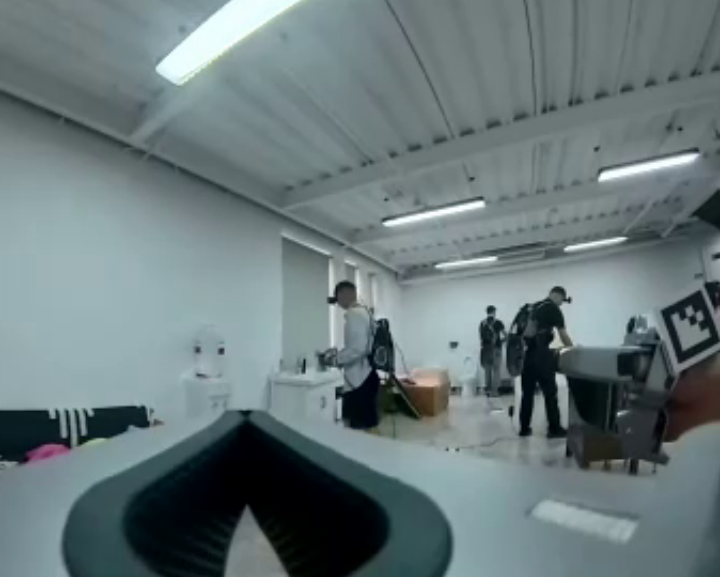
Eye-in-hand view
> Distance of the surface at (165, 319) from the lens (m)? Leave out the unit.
2.237
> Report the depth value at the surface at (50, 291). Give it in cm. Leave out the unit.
139.7
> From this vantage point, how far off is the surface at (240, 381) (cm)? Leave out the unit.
297.0
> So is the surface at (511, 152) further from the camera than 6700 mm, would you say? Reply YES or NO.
NO
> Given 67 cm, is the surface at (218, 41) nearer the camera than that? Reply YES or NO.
NO
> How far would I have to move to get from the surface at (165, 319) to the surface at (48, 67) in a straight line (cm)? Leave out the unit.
210.0
